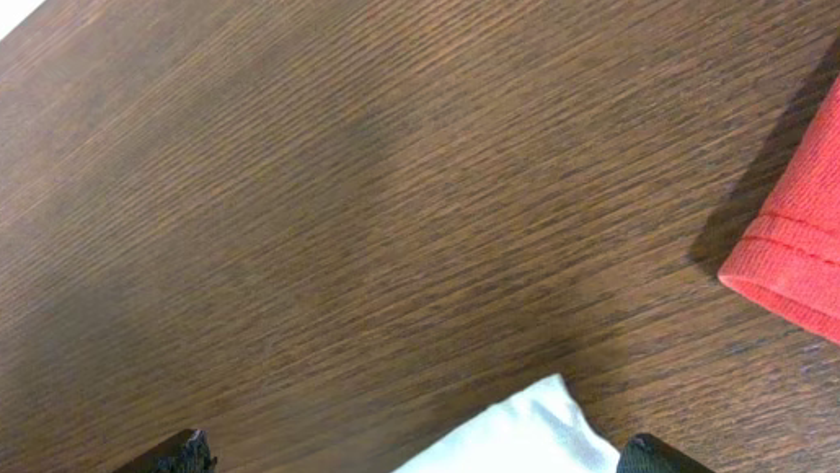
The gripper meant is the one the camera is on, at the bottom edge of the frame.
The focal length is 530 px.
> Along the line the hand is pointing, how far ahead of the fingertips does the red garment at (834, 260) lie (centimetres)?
About 2.2 centimetres, forward only.
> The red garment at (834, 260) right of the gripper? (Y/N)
Y
